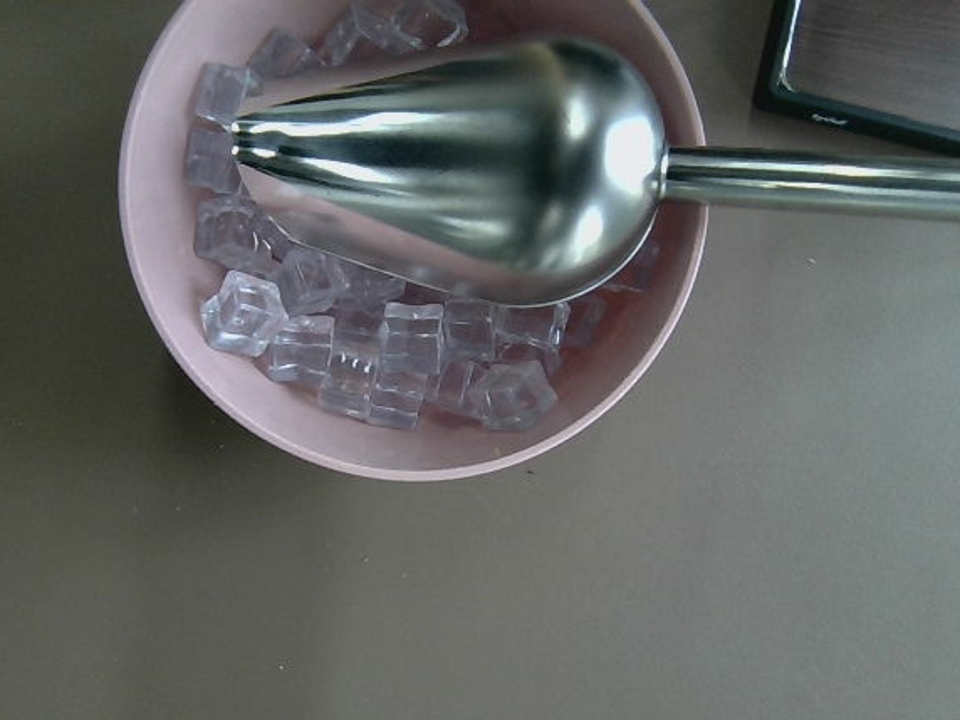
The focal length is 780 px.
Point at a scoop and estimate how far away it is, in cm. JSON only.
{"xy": [504, 175], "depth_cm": 24.9}
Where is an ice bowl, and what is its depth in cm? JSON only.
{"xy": [207, 29], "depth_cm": 27.1}
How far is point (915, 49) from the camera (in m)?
0.36
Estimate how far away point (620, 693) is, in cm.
36.1
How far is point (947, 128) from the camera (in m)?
0.36
